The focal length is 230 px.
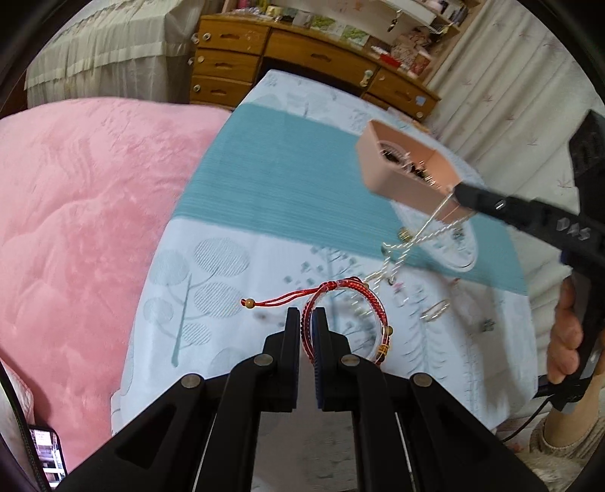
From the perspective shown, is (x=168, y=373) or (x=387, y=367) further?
(x=387, y=367)

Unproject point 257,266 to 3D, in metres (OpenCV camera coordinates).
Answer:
(-0.034, 0.007, 0.179)

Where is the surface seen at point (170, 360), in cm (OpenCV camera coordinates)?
(-8.7, 6.9, 12.6)

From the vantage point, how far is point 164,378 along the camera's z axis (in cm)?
11.9

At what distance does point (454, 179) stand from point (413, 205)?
0.125m

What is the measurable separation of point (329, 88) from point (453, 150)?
2.371 feet

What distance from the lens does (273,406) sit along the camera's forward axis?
0.065 meters

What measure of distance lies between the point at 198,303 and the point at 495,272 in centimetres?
44.8

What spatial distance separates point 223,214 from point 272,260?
0.059 metres

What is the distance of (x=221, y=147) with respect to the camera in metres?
0.230

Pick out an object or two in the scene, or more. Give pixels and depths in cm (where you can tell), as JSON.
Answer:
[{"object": "blue-and-white patterned cloth", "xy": [265, 182], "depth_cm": 22.2}, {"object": "silver chain necklace", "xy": [412, 242]}, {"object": "red braided bracelet", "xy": [342, 314]}, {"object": "pink blanket", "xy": [76, 227]}]

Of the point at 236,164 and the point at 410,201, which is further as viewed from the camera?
the point at 410,201

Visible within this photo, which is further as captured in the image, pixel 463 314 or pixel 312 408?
pixel 463 314

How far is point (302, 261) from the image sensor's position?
19.3 cm

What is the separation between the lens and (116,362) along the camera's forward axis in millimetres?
195

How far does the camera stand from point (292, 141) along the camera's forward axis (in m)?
0.269

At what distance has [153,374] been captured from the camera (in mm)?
117

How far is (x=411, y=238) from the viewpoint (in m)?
0.250
